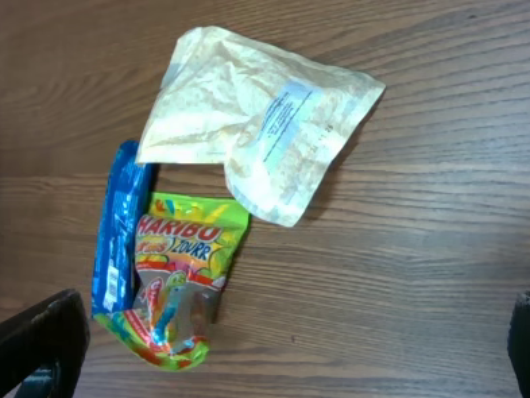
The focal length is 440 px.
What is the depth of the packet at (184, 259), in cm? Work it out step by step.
Actual size ≈ 15.3 cm
Opposite edges: (141, 357), (212, 198)
Apparent size = √((212 − 141)² + (357 − 198)²) = 174 px
Depth = focal length × actual size ÷ apparent size = 440 × 15.3 ÷ 174 = 38.7 cm
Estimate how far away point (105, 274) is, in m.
0.466
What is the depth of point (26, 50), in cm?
60.3
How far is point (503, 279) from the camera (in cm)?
31.7
